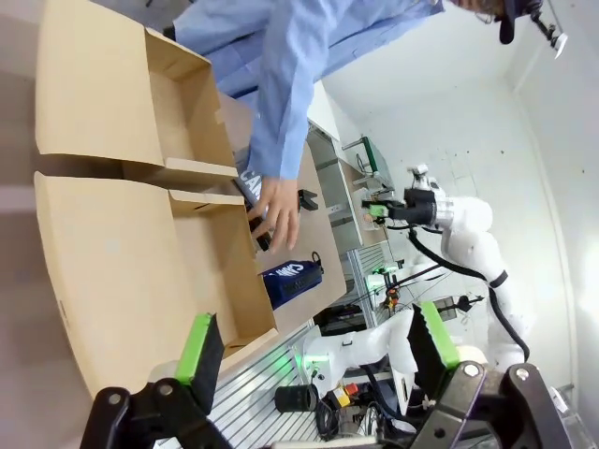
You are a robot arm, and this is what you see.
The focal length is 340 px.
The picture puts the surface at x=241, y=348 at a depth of 0.47 m.
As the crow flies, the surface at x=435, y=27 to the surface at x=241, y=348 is 2.80 m.
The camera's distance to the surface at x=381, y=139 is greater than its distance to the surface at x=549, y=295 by 0.87 m.
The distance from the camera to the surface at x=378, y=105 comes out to 3.42 m.
